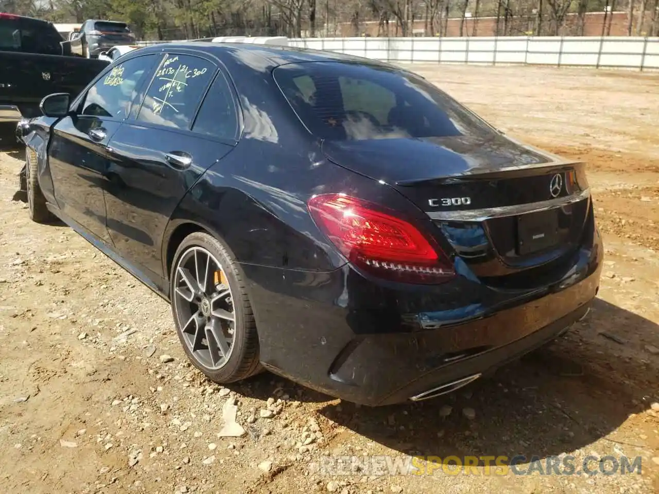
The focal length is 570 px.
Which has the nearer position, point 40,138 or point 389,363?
point 389,363

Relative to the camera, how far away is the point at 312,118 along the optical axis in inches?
104

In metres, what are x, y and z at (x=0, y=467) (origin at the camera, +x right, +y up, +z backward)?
(-1.37, -0.92, -2.38)

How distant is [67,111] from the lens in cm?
442

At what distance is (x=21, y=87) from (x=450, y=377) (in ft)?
24.6

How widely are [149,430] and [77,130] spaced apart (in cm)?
245

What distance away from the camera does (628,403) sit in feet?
9.42

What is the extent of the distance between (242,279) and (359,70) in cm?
149

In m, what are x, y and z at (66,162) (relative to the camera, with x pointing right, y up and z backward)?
(-1.96, 0.63, -4.25)

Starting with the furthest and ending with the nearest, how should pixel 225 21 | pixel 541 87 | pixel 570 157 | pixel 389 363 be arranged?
1. pixel 225 21
2. pixel 541 87
3. pixel 570 157
4. pixel 389 363

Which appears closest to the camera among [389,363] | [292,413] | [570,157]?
[389,363]

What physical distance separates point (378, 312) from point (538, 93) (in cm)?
1735

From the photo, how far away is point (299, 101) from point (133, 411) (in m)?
1.70

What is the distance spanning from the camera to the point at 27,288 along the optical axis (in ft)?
13.4

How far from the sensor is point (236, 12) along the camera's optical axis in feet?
210

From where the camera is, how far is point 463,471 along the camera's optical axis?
95.0 inches

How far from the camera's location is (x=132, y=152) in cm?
335

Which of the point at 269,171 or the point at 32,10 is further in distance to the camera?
the point at 32,10

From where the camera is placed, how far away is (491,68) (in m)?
28.3

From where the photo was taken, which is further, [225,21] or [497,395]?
[225,21]

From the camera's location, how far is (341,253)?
7.12 feet

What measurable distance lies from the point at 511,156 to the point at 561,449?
4.38ft

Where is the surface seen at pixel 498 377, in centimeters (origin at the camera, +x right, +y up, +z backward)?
(90, -70, -305)
